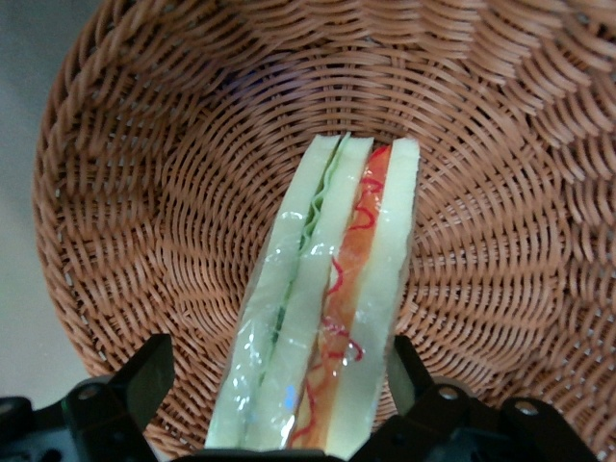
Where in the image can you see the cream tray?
I don't see any cream tray in this image.
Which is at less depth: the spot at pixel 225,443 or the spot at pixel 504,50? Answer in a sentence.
Checking the spot at pixel 225,443 against the spot at pixel 504,50, the one with less depth is the spot at pixel 225,443.
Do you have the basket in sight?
yes
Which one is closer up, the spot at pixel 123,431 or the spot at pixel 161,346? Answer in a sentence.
Between the spot at pixel 123,431 and the spot at pixel 161,346, the one more in the foreground is the spot at pixel 123,431.
